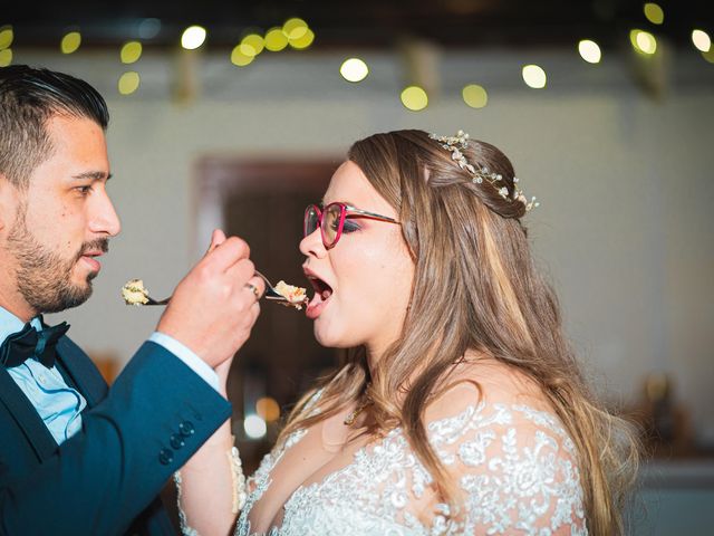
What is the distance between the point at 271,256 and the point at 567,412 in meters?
4.92

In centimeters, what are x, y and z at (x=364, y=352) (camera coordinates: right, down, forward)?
(2, 26, 251)

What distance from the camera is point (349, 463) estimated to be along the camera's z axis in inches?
76.2

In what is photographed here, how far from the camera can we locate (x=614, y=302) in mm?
5891

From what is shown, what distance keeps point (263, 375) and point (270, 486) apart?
4.20m

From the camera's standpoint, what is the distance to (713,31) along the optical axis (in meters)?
4.57

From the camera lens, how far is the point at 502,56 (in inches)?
233

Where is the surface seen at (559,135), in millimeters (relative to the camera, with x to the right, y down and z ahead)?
(1466, -957, 5902)

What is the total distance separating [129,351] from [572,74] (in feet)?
12.4

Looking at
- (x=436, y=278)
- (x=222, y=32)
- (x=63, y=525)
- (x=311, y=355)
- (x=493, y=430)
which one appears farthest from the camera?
(x=311, y=355)

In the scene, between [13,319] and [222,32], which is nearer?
[13,319]

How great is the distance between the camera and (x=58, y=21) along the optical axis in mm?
5109

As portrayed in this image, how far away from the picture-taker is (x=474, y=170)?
218 cm

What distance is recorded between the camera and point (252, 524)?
2.05 metres

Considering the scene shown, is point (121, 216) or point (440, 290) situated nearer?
point (440, 290)

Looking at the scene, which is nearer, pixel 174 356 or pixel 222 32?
pixel 174 356

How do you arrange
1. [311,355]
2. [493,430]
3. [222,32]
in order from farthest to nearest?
[311,355] > [222,32] > [493,430]

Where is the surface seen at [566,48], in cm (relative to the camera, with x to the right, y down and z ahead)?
(146, -153, 571)

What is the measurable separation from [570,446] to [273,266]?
16.3 ft

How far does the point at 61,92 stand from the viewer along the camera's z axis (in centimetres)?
196

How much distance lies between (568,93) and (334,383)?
4105mm

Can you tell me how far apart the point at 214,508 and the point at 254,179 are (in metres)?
4.10

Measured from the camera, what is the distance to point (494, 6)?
4891mm
